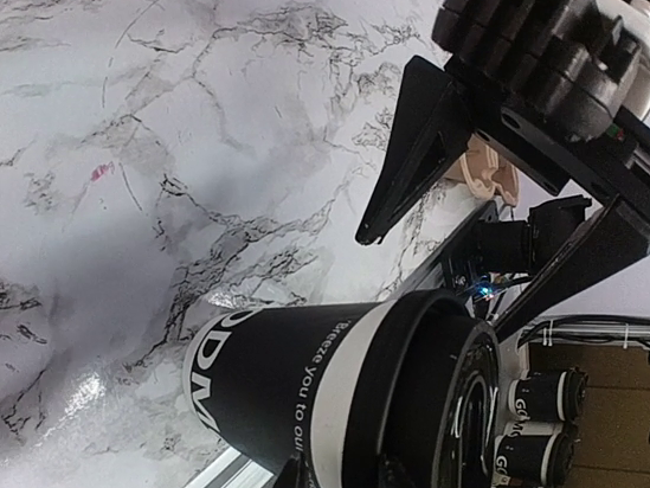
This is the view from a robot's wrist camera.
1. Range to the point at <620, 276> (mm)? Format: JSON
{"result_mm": 544}
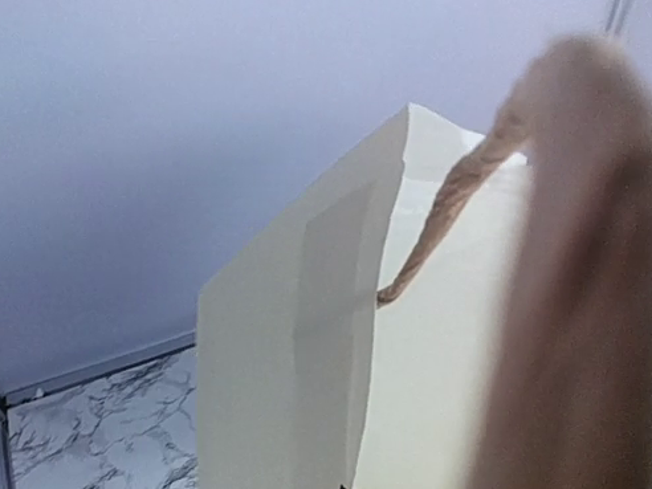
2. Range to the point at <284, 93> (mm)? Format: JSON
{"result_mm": 527}
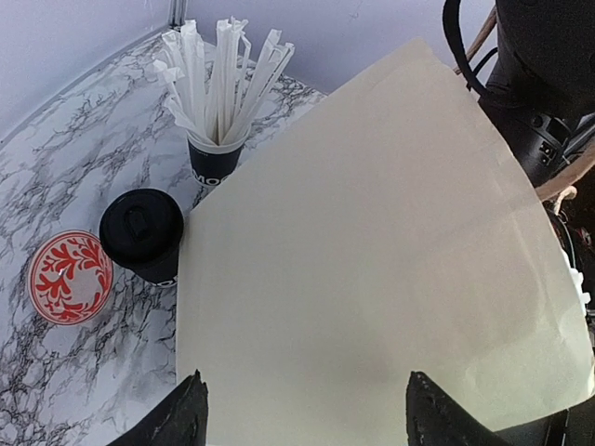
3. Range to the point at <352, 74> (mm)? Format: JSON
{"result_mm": 655}
